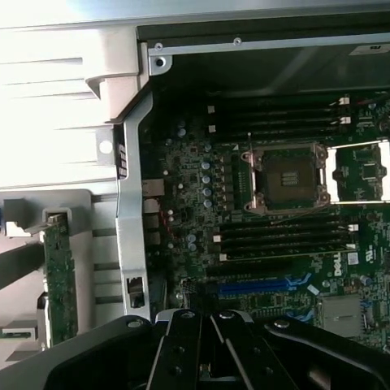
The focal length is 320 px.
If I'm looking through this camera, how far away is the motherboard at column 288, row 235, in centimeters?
About 35.4 cm.
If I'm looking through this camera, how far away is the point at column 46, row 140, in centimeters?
About 36.1 cm.
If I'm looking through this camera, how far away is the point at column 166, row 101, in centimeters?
About 33.7 cm.
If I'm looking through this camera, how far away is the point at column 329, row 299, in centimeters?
About 35.7 cm.
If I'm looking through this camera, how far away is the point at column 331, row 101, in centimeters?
About 35.4 cm.
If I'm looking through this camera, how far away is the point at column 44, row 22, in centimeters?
About 35.5 cm.
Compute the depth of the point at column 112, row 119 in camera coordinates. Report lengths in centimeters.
About 20.5 cm.
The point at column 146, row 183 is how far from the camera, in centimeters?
About 32.0 cm.
